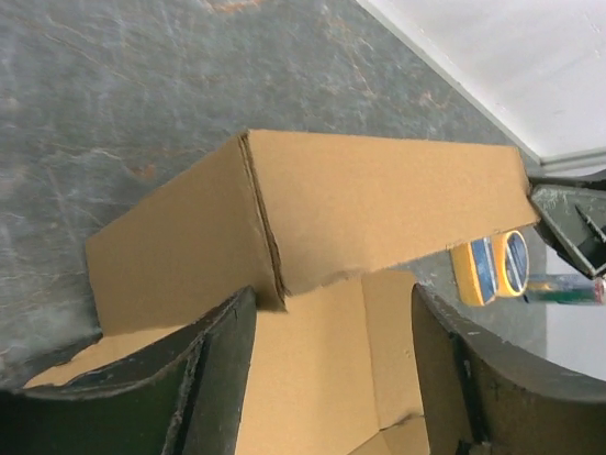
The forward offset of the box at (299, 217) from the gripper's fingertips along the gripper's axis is 0.024 m.
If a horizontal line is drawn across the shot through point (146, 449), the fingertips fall above it.
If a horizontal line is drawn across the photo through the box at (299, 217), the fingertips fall below it.
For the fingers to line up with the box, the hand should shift 0.011 m to the left.
